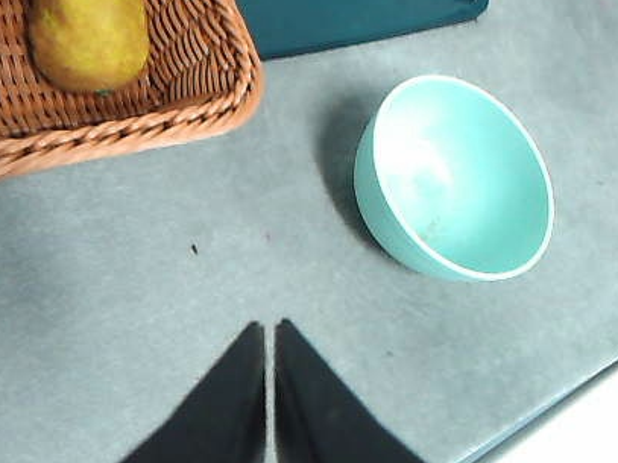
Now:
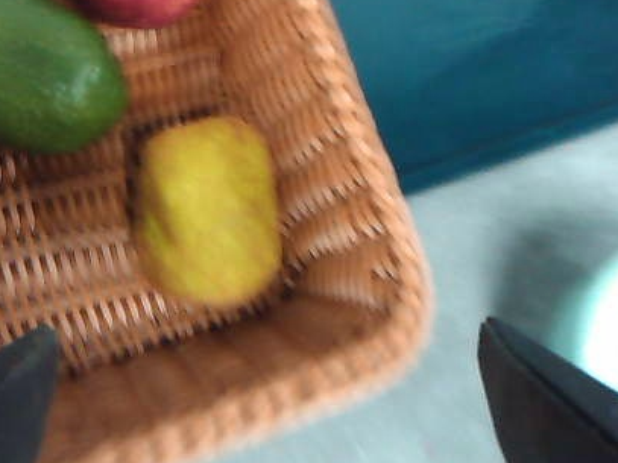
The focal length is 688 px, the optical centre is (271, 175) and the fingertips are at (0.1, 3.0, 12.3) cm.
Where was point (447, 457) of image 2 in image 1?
[282, 241]
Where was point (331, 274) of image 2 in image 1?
[189, 76]
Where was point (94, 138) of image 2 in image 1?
out of view
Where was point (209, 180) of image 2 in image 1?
out of view
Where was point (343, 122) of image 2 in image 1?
out of view
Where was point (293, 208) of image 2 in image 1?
[159, 40]
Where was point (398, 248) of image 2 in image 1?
[238, 43]
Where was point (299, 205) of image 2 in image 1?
[163, 36]
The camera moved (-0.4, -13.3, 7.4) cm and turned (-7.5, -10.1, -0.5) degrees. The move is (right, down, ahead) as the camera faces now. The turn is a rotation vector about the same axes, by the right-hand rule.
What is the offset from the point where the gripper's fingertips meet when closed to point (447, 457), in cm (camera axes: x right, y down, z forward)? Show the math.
In image 1: (282, 241)
Lens distortion: small
With the camera's turn undone = (282, 241) rotated by (7.5, 10.1, 0.5) degrees = (405, 152)
Shift in y = 152 - 457 = -305 px
Pixels from centre = 152 - 175 = -23 px
Depth = (focal length × move down - pixels from centre × move ahead) / shift = (688 × (-13.3) - (-23) × 7.4) / (-305) = (-9150.4 - (-170.2)) / (-305) = -8980.2 / (-305) = 29.4 cm
Right of the camera = (x - centre x) × depth / focal length = (447 - 271) × 29.4 / 688 = 7.5 cm
Down from the camera = (y - centre y) × depth / focal length = (457 - 175) × 29.4 / 688 = 12.1 cm
From the fingertips = (right, down, depth) - fingertips = (7.5, 12.1, 29.4) - (0.1, 3.0, 12.3) = (7.4, 9.1, 17.1) cm
Is that point where the fingertips would close? no
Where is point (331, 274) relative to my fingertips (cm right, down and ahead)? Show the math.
In image 1: (189, 76)
Lens distortion: small
With the camera's turn undone = (189, 76) rotated by (7.5, 10.1, 0.5) degrees = (312, -18)
Shift in y = -18 - 274 = -292 px
Pixels from centre = -18 - 175 = -193 px
Depth = (focal length × move down - pixels from centre × move ahead) / shift = (688 × (-13.3) - (-193) × 7.4) / (-292) = (-9150.4 - (-1428.2)) / (-292) = -7722.2 / (-292) = 26.4 cm
Right of the camera = (x - centre x) × depth / focal length = (331 - 271) × 26.4 / 688 = 2.3 cm
Down from the camera = (y - centre y) × depth / focal length = (274 - 175) × 26.4 / 688 = 3.8 cm
From the fingertips = (right, down, depth) - fingertips = (2.3, 3.8, 26.4) - (0.1, 3.0, 12.3) = (2.2, 0.8, 14.1) cm
Is that point where the fingertips would close? no
